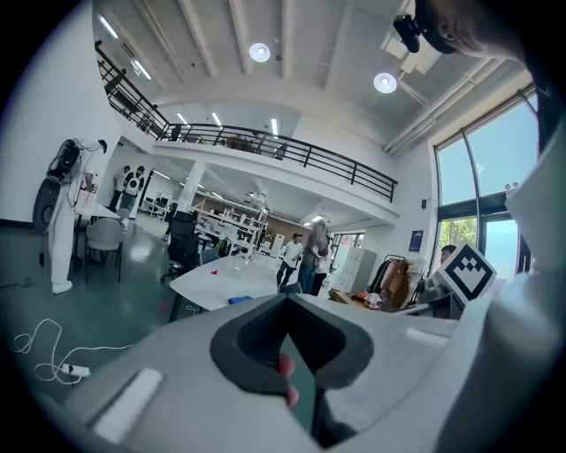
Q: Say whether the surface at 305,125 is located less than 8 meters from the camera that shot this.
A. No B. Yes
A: B.
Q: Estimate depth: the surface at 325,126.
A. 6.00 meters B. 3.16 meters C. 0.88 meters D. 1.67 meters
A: B.
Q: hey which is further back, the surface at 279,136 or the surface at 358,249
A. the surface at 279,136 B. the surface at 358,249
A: B.
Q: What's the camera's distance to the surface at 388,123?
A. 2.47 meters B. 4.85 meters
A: A.
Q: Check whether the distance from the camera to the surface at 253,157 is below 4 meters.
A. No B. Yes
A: B.
